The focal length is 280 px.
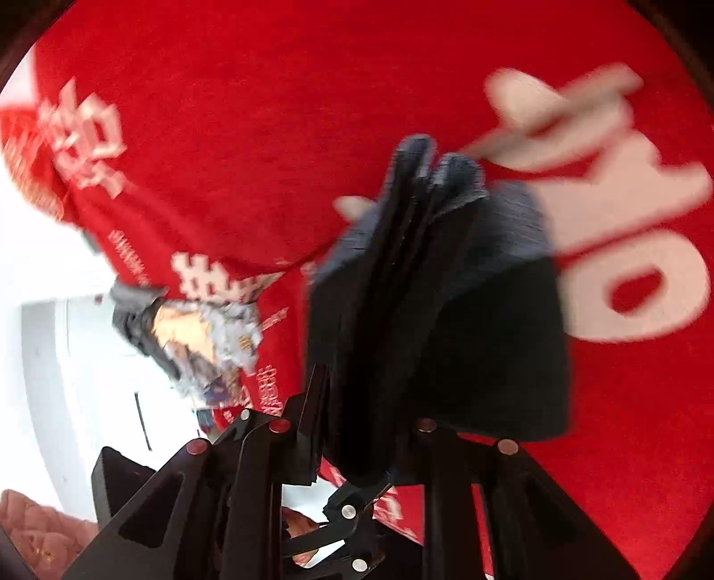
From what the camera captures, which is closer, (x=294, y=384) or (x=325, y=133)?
(x=325, y=133)

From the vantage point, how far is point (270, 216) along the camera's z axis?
0.341 metres

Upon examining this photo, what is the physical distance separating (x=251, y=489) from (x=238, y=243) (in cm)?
44.4

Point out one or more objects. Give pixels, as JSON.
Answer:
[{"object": "pink quilted cushion", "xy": [35, 517]}, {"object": "pants", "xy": [446, 312]}]

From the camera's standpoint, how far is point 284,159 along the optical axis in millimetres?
240

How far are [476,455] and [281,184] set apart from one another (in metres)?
0.295

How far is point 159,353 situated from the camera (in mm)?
866

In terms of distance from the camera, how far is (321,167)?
24.5cm

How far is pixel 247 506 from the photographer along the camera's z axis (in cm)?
4.6

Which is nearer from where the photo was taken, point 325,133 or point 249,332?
point 325,133

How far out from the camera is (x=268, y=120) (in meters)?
0.193

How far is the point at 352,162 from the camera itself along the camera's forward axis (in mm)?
231

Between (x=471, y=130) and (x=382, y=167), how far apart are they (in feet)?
0.297

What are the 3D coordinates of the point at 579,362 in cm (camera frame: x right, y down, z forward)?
(15.0, 3.8, 13.0)

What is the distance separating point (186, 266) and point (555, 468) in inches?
29.19

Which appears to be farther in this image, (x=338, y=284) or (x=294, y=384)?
(x=294, y=384)

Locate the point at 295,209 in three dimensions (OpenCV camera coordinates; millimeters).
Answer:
(-66, -115, 318)

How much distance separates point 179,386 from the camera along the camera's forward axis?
876mm
